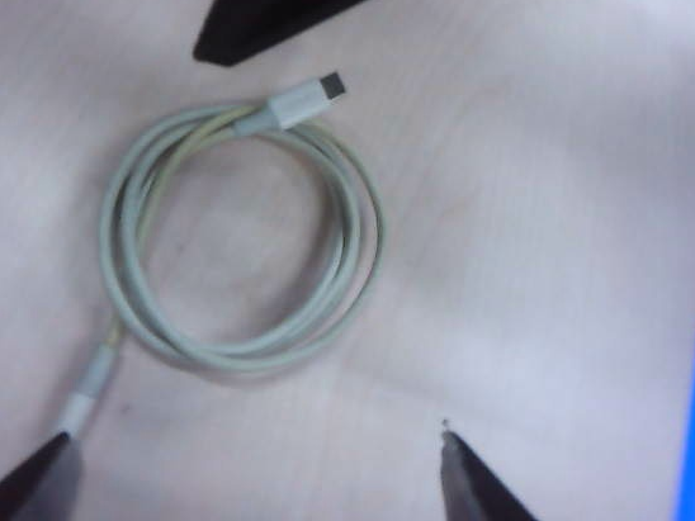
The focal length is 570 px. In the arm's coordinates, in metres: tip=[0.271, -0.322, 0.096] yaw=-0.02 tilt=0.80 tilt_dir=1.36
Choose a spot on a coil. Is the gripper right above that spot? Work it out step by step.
Coil: pixel (239, 236)
Going straight down, the gripper lands at: (229, 421)
Gap right in the picture ≈ 0.000 m
Gap up in the picture ≈ 0.052 m
Picture right, in the arm's axes = (cos(yaw), sin(yaw)) = (cos(-0.02), sin(-0.02)) = (1.000, -0.020)
Picture up, in the arm's axes = (-sin(yaw), cos(yaw)) = (0.020, 1.000)
Move = gap right · picture right + gap up · picture up = 0.000 · (1.000, -0.020) + 0.052 · (0.020, 1.000) = (0.001, 0.052) m
Goal = tip + move = (0.271, -0.322) + (0.001, 0.052) = (0.272, -0.270) m
Length of the move = √(0.001² + 0.052²) = 0.052 m
Lined up (within 0.02 m)? 0.052 ≥ 0.02, so no
